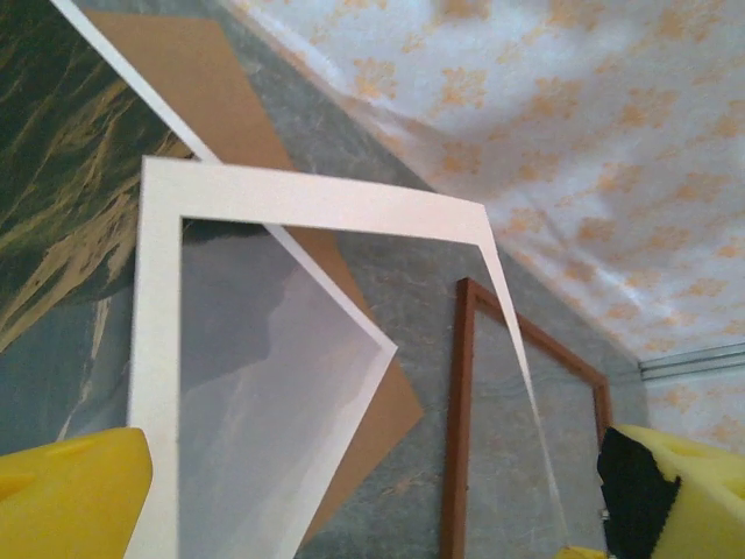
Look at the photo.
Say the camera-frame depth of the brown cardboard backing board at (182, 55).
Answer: About 37.6 cm.
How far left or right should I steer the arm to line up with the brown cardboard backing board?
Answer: Close to 15.9 cm to the left.
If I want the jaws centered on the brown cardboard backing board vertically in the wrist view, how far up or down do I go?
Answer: A correction of 7.6 cm up.
